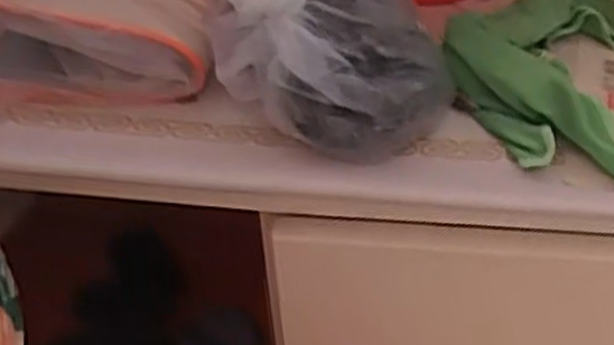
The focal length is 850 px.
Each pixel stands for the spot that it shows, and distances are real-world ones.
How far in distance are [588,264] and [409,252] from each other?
112 mm

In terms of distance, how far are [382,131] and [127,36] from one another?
0.17 metres

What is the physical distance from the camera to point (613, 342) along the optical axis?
56.1 cm

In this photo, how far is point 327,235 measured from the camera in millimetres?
540

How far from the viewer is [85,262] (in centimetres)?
97.2

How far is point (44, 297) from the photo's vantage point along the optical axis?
974mm

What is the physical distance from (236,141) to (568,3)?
27.1 cm

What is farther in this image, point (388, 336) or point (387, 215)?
point (388, 336)

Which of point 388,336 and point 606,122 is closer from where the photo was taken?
point 606,122

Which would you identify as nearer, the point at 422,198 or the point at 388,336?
the point at 422,198

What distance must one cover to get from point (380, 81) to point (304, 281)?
14.8 cm

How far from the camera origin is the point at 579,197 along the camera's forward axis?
0.50m

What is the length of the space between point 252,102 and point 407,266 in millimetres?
149

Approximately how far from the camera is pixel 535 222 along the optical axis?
0.51 m

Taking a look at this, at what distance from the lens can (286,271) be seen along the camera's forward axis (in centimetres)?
56.8

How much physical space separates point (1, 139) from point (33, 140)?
0.069 ft

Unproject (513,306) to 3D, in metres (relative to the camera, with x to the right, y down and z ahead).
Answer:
(0.136, 0.088, 0.547)

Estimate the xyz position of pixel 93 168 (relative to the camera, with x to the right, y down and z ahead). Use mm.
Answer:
(-133, -2, 541)

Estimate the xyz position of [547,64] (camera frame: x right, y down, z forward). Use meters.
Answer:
(0.156, -0.070, 0.539)

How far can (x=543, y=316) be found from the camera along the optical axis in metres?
0.55

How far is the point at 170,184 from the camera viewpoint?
529 millimetres
